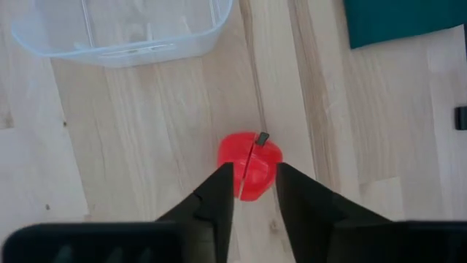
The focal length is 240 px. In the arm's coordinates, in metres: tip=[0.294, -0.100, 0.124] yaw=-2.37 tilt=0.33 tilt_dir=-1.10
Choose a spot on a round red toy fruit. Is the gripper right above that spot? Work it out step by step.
Round red toy fruit: at (250, 164)
Going straight down, the gripper lands at: (238, 154)
Offset right in the image ≈ 0.009 m
Offset up in the image ≈ -0.007 m
Image right, in the arm's axes = (cos(yaw), sin(yaw)) = (cos(-2.37), sin(-2.37)) = (-0.717, -0.697)
Image up, in the arm's axes = (-sin(yaw), cos(yaw)) = (0.697, -0.717)
Move = offset right × image right + offset up × image up = 0.009 × (-0.717, -0.697) + (-0.007) × (0.697, -0.717) = (-0.011, -0.001) m
New position = tip + move = (0.294, -0.100) + (-0.011, -0.001) = (0.283, -0.101) m
Length of the move = √((-0.011)² + (-0.001)²) = 0.011 m
Lined up (within 0.02 m)? 0.011 < 0.02, so yes
